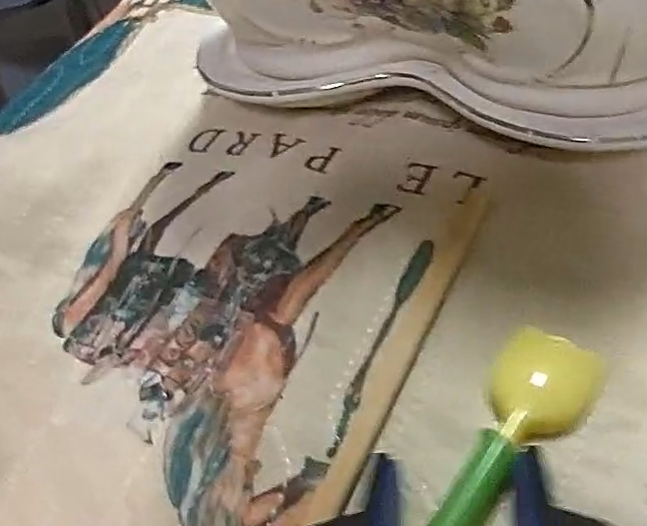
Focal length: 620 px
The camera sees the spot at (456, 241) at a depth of 16.6 cm.
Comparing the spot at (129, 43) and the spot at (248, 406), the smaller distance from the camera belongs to the spot at (248, 406).
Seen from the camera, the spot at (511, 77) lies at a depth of 15.6 cm.
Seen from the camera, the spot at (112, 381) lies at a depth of 16.0 cm.
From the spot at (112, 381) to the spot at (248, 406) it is 4.3 cm.
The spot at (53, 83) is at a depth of 29.3 cm.
